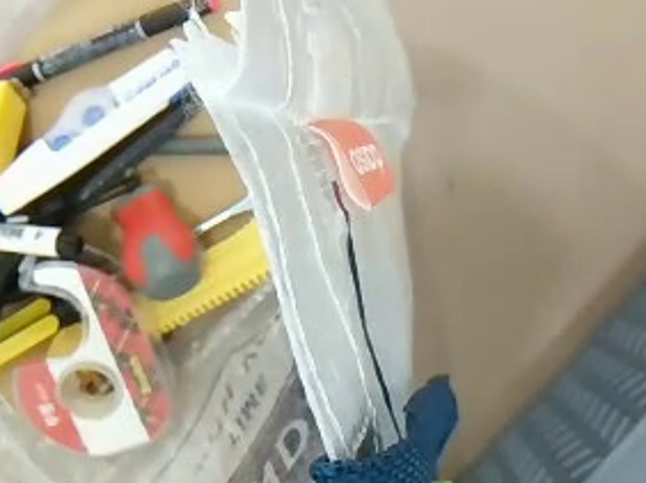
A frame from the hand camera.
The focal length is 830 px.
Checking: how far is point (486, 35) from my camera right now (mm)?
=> about 362 mm
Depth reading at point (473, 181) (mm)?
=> about 361 mm
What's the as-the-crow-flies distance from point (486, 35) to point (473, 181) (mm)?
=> about 67 mm
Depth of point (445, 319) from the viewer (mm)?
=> about 361 mm
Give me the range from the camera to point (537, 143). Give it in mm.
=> about 361 mm
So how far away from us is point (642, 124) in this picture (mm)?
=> about 361 mm
